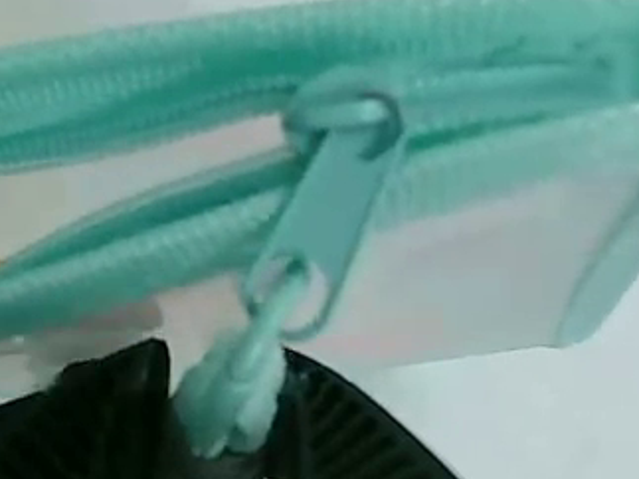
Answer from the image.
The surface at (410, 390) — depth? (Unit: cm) Around 31.7 cm
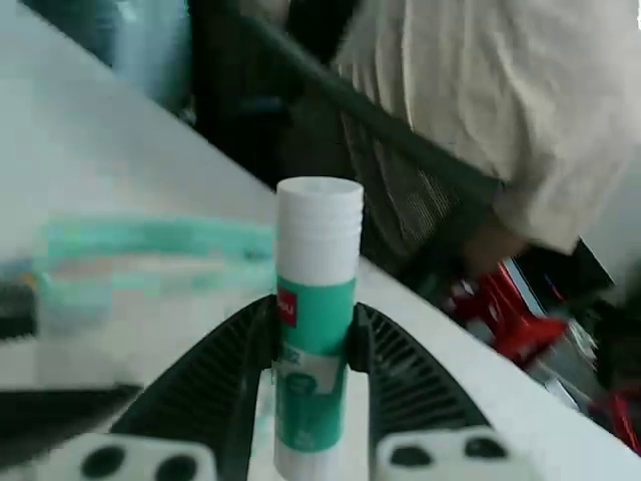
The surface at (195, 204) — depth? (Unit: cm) Around 44.9 cm
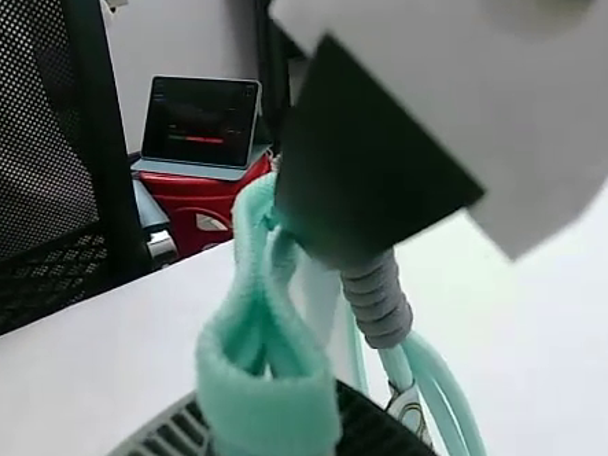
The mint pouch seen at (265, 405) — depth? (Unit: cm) Around 9.1 cm
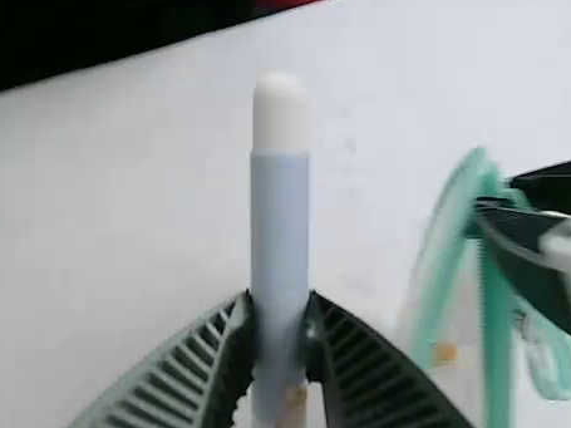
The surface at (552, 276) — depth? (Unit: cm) Around 15.9 cm
